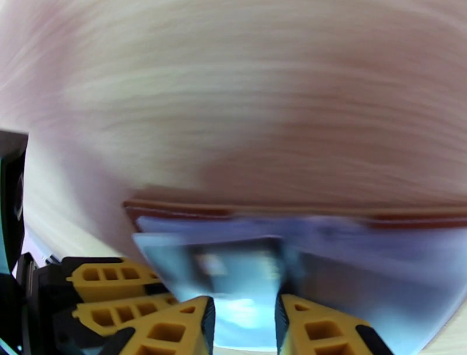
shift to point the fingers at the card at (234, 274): Left: 5 millimeters; up: 12 millimeters.
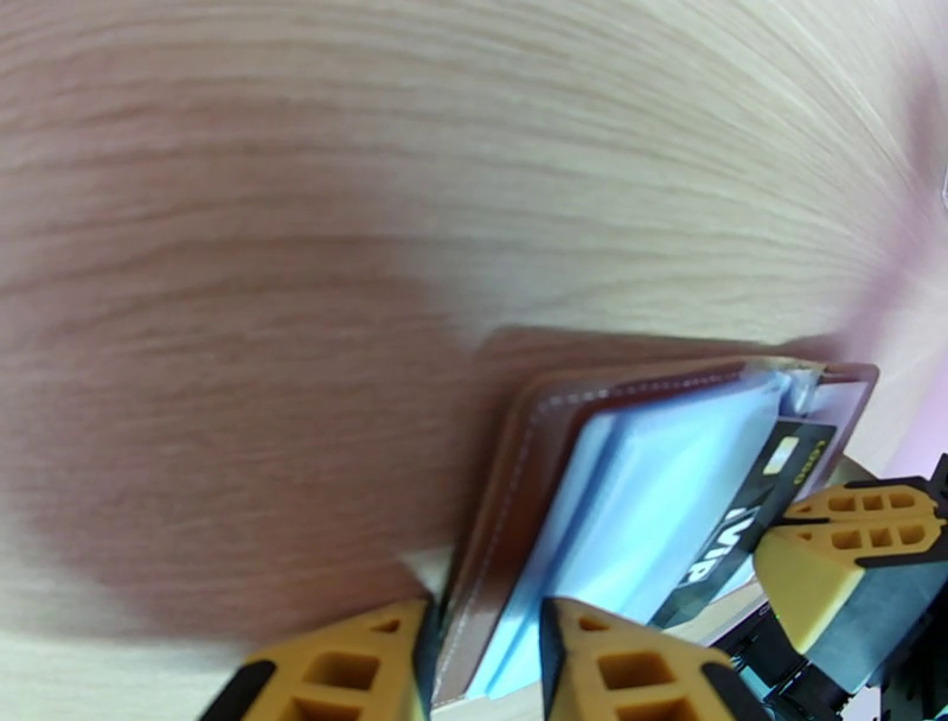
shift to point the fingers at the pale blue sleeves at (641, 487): Right: 26 millimeters; up: 28 millimeters.
